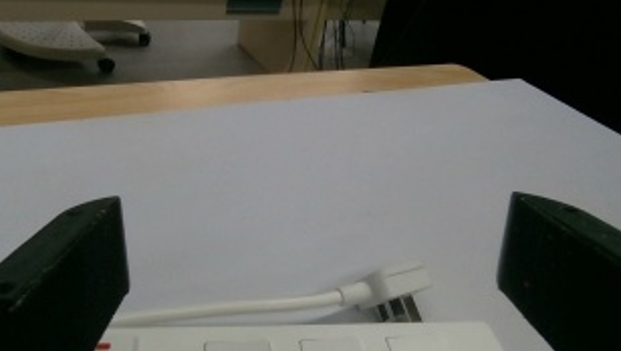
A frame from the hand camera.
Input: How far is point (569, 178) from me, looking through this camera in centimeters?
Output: 45.5 centimetres
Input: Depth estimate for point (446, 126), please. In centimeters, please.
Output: 48.7 centimetres
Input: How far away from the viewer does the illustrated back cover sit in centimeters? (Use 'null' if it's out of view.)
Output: null
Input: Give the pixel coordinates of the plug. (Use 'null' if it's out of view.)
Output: (398, 285)
